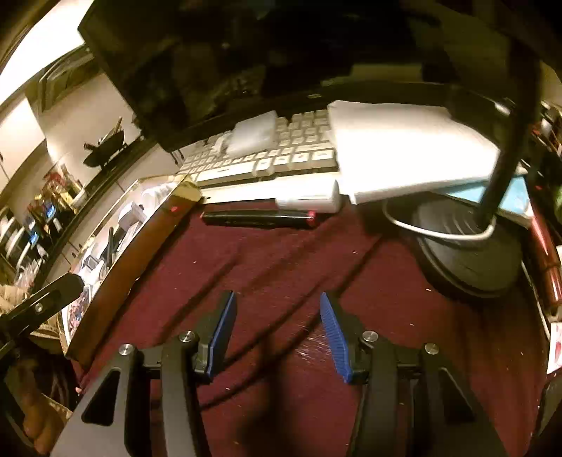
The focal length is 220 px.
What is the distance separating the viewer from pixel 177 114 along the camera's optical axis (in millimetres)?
328

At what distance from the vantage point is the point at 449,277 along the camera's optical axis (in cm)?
10.2

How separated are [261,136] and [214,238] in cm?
14.7

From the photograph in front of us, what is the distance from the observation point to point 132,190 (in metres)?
0.384

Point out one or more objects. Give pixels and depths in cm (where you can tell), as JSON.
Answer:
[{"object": "black pen", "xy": [257, 217], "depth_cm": 21.3}, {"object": "white notebook", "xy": [404, 151], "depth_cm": 15.3}, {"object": "gold-rimmed tray", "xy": [116, 225]}, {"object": "small white bottle", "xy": [309, 201], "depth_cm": 18.9}]

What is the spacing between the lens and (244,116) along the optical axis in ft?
1.011

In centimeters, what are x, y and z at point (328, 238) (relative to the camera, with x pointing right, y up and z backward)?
(4.2, 0.0, -17.9)

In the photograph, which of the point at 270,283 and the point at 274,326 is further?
the point at 270,283

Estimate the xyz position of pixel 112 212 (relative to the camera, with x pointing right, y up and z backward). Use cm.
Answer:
(-34.5, 5.4, -35.4)

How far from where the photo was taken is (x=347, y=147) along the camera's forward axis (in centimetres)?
18.5

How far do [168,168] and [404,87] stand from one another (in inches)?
47.29

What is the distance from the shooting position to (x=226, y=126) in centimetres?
33.4

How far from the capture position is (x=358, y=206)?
7.42 inches

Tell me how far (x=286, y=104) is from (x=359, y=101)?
106 mm

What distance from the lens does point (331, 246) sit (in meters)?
0.172

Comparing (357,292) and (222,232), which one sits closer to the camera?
(357,292)

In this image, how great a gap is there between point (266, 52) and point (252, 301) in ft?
0.977

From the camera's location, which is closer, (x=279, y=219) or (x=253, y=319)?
(x=253, y=319)
